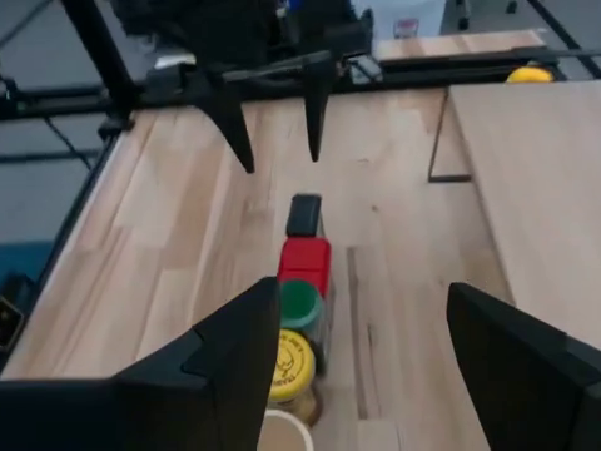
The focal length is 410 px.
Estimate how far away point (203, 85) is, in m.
0.318
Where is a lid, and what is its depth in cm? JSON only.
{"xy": [294, 370], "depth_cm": 28.4}
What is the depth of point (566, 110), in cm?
39.3
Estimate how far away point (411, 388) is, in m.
0.377
